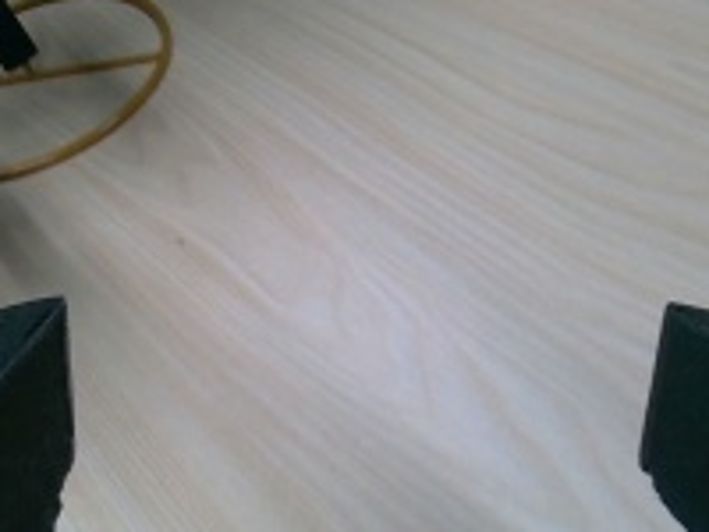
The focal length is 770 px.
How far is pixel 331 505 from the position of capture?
23.6 centimetres

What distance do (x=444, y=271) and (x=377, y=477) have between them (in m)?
0.082

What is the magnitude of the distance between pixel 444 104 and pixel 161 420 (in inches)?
7.15

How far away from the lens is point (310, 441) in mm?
251

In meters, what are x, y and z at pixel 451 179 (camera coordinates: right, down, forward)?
(0.038, -0.035, 0.314)

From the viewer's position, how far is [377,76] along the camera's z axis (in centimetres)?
36.2

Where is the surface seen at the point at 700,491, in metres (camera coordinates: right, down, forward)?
(0.039, 0.026, 0.091)

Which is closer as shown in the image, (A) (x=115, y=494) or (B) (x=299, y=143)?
(A) (x=115, y=494)

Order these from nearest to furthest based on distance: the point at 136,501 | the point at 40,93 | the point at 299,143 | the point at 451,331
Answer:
1. the point at 136,501
2. the point at 451,331
3. the point at 299,143
4. the point at 40,93

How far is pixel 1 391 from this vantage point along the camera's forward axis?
7.2 centimetres

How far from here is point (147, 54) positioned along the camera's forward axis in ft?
1.313

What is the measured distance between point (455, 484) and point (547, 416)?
1.43 inches

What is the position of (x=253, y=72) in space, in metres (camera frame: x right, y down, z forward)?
(-0.050, -0.095, 0.379)

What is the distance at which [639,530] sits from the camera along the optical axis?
0.723ft

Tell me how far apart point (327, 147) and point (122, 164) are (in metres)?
0.097

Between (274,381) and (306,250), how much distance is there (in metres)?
0.059

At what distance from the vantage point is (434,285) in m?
0.283

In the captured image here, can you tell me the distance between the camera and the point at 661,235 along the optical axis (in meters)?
0.282

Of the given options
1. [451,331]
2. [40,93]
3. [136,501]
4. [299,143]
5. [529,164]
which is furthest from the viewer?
[40,93]

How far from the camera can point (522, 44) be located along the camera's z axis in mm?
360

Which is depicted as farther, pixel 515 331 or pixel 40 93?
pixel 40 93

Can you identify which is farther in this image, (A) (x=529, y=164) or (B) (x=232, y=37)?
(B) (x=232, y=37)

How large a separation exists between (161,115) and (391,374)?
0.188 metres
